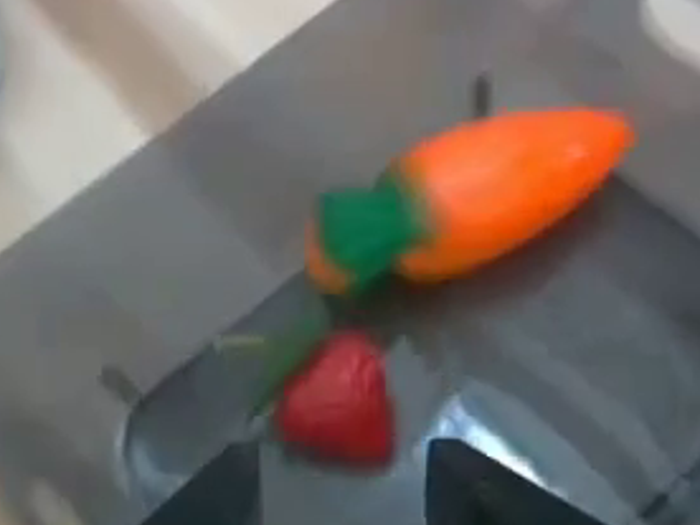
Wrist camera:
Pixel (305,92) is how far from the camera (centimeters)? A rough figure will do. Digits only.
24

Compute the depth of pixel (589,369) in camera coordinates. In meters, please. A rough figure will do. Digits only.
0.24

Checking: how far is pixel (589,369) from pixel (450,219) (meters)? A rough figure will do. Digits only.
0.06

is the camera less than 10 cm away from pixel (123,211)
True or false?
False.

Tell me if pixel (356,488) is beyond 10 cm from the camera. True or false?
True.

